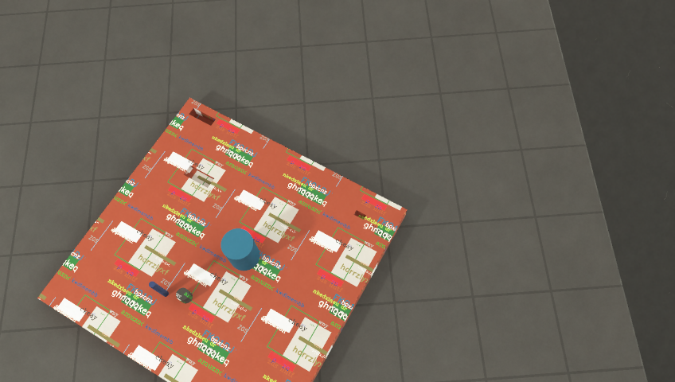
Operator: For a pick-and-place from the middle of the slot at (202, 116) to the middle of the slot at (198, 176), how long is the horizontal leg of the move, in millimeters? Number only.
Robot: 51
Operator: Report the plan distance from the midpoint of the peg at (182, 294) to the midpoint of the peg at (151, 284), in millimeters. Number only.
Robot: 15
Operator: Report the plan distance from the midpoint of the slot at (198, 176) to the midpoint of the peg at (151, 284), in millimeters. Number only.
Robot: 90
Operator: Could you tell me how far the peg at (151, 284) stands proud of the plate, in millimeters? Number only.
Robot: 30
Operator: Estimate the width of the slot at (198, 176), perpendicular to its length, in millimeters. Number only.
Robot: 9
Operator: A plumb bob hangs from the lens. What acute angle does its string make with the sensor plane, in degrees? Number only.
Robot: 68
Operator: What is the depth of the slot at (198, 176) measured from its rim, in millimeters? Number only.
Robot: 4
